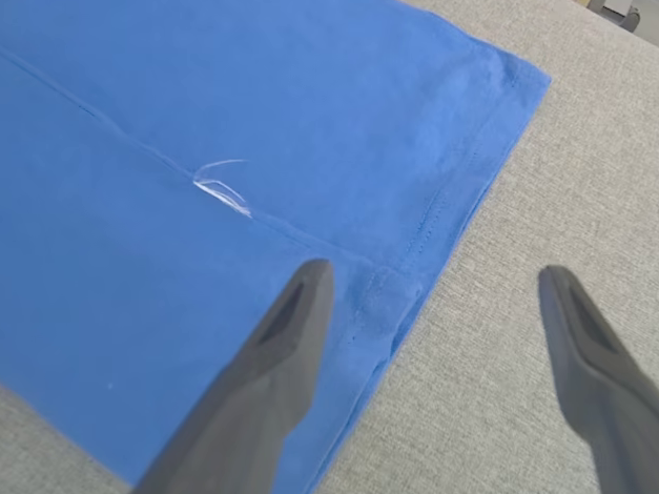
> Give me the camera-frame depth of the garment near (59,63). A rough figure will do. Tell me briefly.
Close to 246 mm.
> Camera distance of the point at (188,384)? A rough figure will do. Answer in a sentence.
The point at (188,384) sits about 194 mm away.
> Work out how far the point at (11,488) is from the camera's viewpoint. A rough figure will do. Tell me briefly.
Estimated at 184 mm.
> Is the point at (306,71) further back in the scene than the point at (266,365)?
yes
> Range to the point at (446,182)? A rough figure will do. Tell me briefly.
232 mm.
